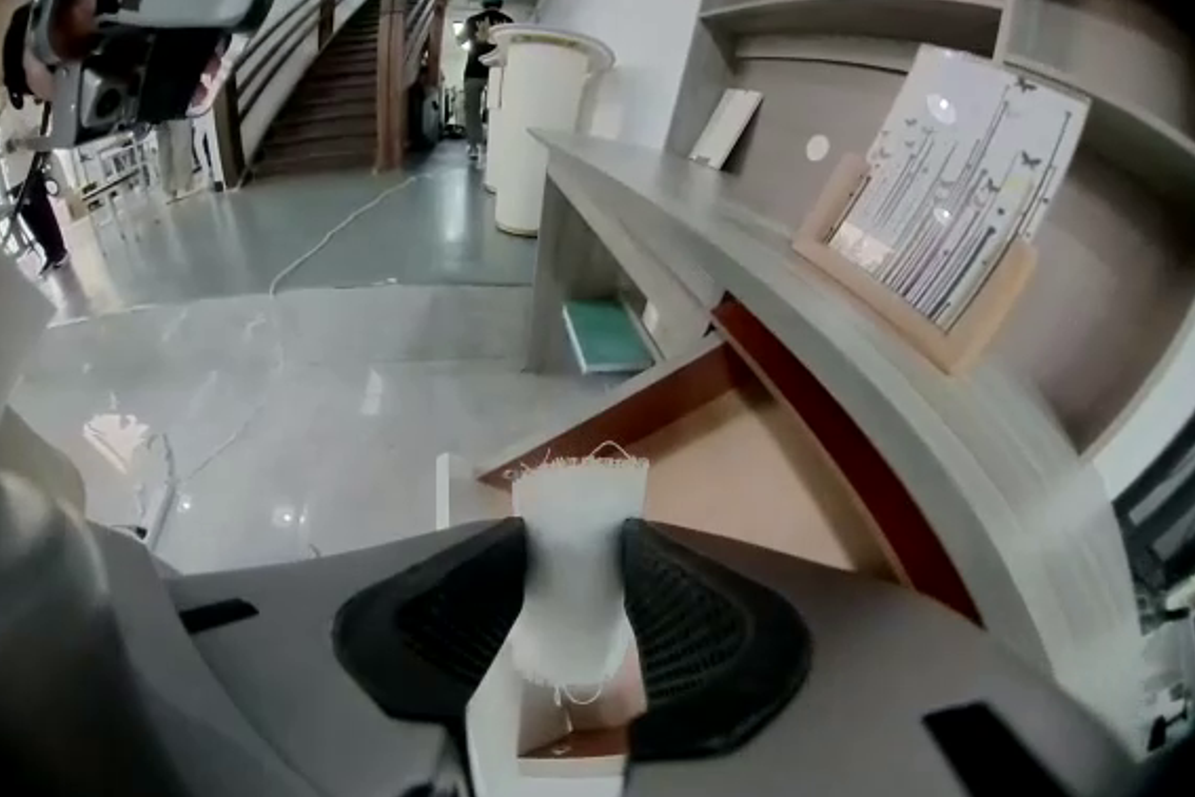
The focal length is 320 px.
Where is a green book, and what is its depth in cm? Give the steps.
Position in the image: (605, 334)
Edges: (570, 336), (645, 336)
Size in the image = 645 - 570 = 75 px
Actual size ~ 19.2 cm
Distance from the camera = focal length * actual size / size in the image = 320 * 19.2 / 75 = 81.9 cm
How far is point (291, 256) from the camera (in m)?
0.872
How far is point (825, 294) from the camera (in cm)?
10.1
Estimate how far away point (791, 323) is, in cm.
8.4
